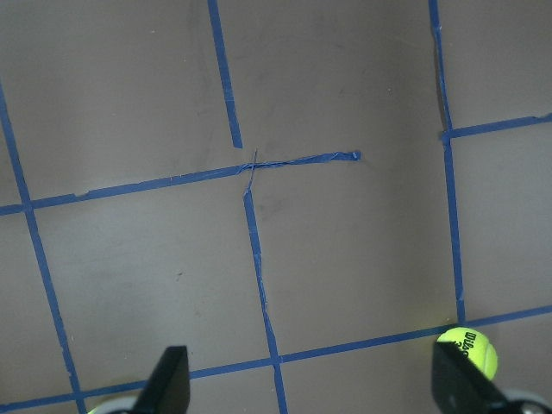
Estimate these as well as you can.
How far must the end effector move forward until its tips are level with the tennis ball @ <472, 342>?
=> 280 millimeters.
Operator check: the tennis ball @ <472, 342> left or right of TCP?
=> Right.
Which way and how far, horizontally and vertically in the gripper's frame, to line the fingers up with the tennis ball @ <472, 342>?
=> 204 millimeters right; 123 millimeters down.
